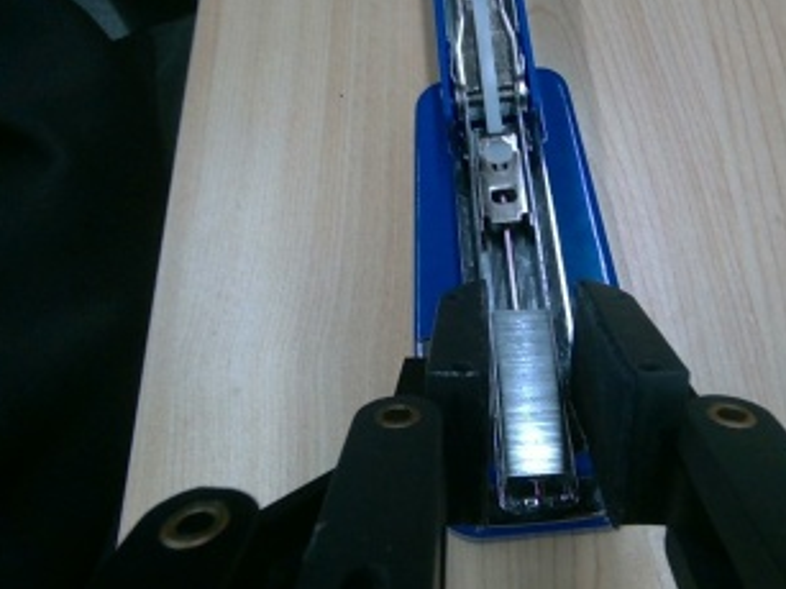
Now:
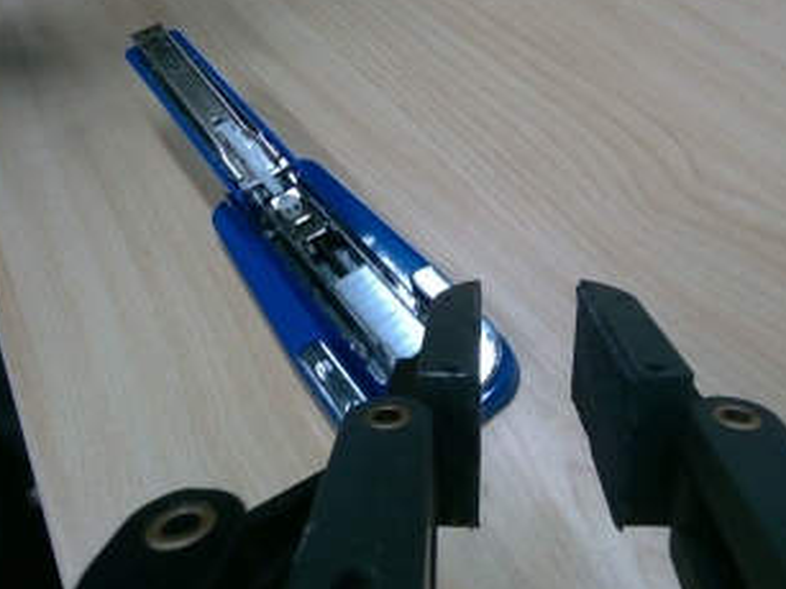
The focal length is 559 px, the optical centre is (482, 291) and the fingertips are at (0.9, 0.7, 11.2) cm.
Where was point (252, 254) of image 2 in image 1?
[435, 174]
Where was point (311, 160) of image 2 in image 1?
[558, 71]
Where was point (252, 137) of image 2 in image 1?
[503, 25]
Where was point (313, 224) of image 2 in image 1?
[512, 199]
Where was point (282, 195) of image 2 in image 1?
[496, 139]
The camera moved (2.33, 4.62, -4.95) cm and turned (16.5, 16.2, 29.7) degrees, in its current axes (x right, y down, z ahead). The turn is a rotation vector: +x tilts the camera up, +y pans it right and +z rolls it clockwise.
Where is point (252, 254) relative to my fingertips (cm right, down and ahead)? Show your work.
Same point in image 1: (435, 174)
Lens distortion: small
Without the rotation = (435, 174) rotated by (-16.5, -16.2, -29.7) degrees = (261, 412)
Parallax in y = 412 - 254 = 158 px
Pixels from centre = 412 - 291 = 121 px
Depth = (focal length * move down - pixels from centre * move ahead) / parallax = (559 * 4.62 - 121 * (-4.95)) / 158 = (2582.58 - (-598.95)) / 158 = 3181.53 / 158 = 20.1 cm
Right of the camera = (x - centre x) * depth / focal length = (252 - 482) * 20.1 / 559 = -8.3 cm
Down from the camera = (y - centre y) * depth / focal length = (254 - 291) * 20.1 / 559 = -1.3 cm
Offset = (right, down, depth) - fingertips = (-8.3, -1.3, 20.1) - (0.9, 0.7, 11.2) = (-9.2, -2.0, 8.9) cm
Between the fingers? no
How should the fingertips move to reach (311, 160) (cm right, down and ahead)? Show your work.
Same point in image 1: (558, 71)
Lens distortion: small
Without the rotation = (558, 71) rotated by (-16.5, -16.2, -29.7) degrees = (331, 265)
Parallax in y = 265 - 160 = 105 px
Pixels from centre = 265 - 291 = -26 px
Depth = (focal length * move down - pixels from centre * move ahead) / parallax = (559 * 4.62 - (-26) * (-4.95)) / 105 = (2582.58 - 128.7) / 105 = 2453.88 / 105 = 23.4 cm
Right of the camera = (x - centre x) * depth / focal length = (311 - 482) * 23.4 / 559 = -7.2 cm
Down from the camera = (y - centre y) * depth / focal length = (160 - 291) * 23.4 / 559 = -5.5 cm
Offset = (right, down, depth) - fingertips = (-7.2, -5.5, 23.4) - (0.9, 0.7, 11.2) = (-8.1, -6.2, 12.2) cm
Between the fingers? no
